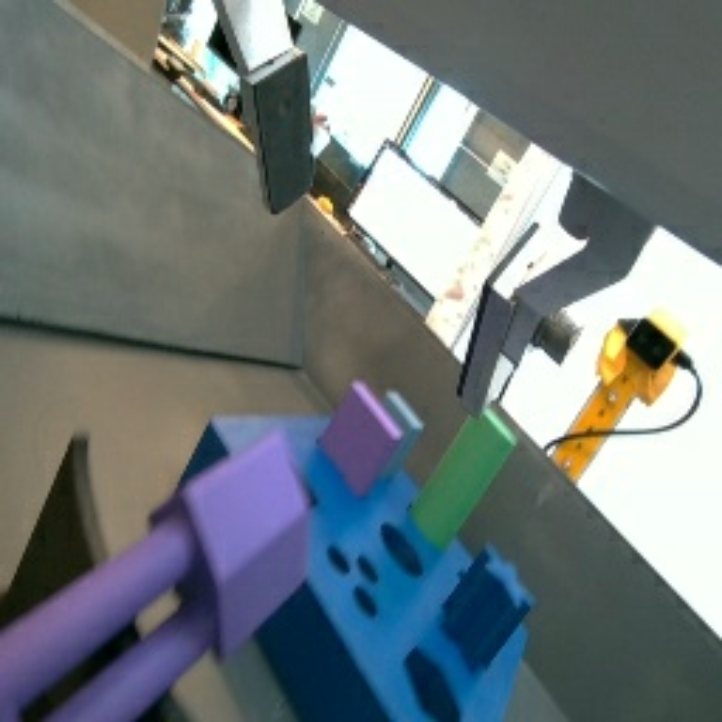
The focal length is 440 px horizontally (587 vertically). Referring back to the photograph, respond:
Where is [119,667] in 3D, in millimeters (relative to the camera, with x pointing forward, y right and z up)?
(139, -74, -73)

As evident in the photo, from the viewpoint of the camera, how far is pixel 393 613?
0.29m

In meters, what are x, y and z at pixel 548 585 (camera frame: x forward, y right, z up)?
(0.483, 0.216, -0.186)

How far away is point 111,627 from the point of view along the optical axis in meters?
0.13

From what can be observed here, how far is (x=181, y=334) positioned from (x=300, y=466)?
7.22 inches

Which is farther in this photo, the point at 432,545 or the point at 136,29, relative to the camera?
the point at 136,29

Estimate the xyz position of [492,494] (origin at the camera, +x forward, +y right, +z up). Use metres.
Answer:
(0.519, 0.165, -0.119)

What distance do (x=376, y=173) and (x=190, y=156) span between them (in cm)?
187.2

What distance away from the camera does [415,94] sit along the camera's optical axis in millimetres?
4566

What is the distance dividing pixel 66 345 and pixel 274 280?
288mm

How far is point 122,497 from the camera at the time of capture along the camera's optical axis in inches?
10.91

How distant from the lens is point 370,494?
1.262 feet

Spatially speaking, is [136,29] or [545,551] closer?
[545,551]

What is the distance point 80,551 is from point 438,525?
295 millimetres

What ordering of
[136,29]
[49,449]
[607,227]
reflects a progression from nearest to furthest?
1. [607,227]
2. [49,449]
3. [136,29]

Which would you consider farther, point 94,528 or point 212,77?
point 212,77

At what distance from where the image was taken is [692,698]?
1.397 ft

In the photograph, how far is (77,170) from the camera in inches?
14.13

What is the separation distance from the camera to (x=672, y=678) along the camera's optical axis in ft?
1.42

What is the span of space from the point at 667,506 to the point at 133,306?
3.352 ft

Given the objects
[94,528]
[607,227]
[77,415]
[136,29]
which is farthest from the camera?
[136,29]

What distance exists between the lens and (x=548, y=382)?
0.79m

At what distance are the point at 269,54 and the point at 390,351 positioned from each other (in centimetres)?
46.8
